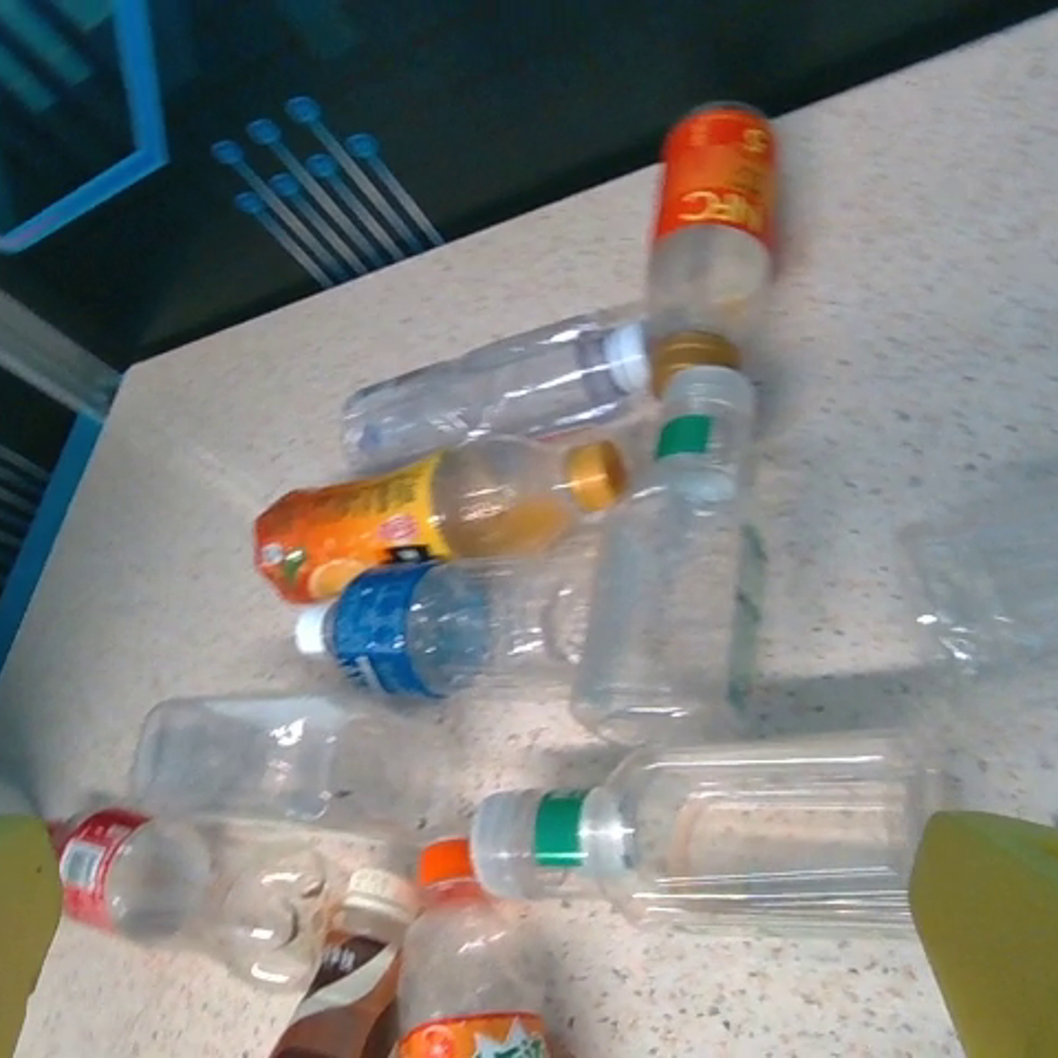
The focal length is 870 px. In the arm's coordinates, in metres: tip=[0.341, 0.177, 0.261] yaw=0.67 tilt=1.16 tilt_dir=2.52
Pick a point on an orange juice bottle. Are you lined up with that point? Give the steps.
Orange juice bottle: at (488, 497)
Going straight down, the gripper lands at: (917, 1036)
Gap right in the image ≈ -0.117 m
Gap up in the image ≈ 0.224 m
Image right, in the arm's axes = (cos(yaw), sin(yaw)) = (cos(0.67), sin(0.67)) = (0.784, 0.621)
Image up, in the arm's axes = (-sin(yaw), cos(yaw)) = (-0.621, 0.784)
Move = gap right * image right + gap up * image up = -0.117 * (0.784, 0.621) + 0.224 * (-0.621, 0.784) = (-0.231, 0.103) m
Target = tip + move = (0.341, 0.177) + (-0.231, 0.103) = (0.110, 0.280) m
Length of the move = sqrt((-0.231)^2 + 0.103^2) = 0.253 m
Lined up (within 0.02 m)? 0.253 >= 0.02, so no
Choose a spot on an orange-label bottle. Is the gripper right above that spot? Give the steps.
Orange-label bottle: at (717, 181)
Going straight down, the gripper lands at: (917, 1036)
Gap right in the image ≈ 0.022 m (measured parallel to the ground, though from here the point appears left of the landing spot)
Gap up in the image ≈ 0.345 m
Image right, in the arm's axes = (cos(yaw), sin(yaw)) = (cos(0.67), sin(0.67)) = (0.784, 0.621)
Image up, in the arm's axes = (-sin(yaw), cos(yaw)) = (-0.621, 0.784)
Move = gap right * image right + gap up * image up = 0.022 * (0.784, 0.621) + 0.345 * (-0.621, 0.784) = (-0.197, 0.284) m
Target = tip + move = (0.341, 0.177) + (-0.197, 0.284) = (0.144, 0.461) m
Length of the move = sqrt((-0.197)^2 + 0.284^2) = 0.346 m
Lined up (within 0.02 m)? 0.346 >= 0.02, so no
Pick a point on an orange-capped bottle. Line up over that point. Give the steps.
Orange-capped bottle: at (713, 243)
Going straight down, the gripper lands at: (917, 1036)
Gap right in the image ≈ 0.011 m (measured parallel to the ground, though from here the point appears left of the landing spot)
Gap up in the image ≈ 0.312 m
Image right, in the arm's axes = (cos(yaw), sin(yaw)) = (cos(0.67), sin(0.67)) = (0.784, 0.621)
Image up, in the arm's axes = (-sin(yaw), cos(yaw)) = (-0.621, 0.784)
Move = gap right * image right + gap up * image up = 0.011 * (0.784, 0.621) + 0.312 * (-0.621, 0.784) = (-0.185, 0.251) m
Target = tip + move = (0.341, 0.177) + (-0.185, 0.251) = (0.156, 0.428) m
Length of the move = sqrt((-0.185)^2 + 0.251^2) = 0.312 m
Already lined up (within 0.02 m)? 0.312 >= 0.02, so no
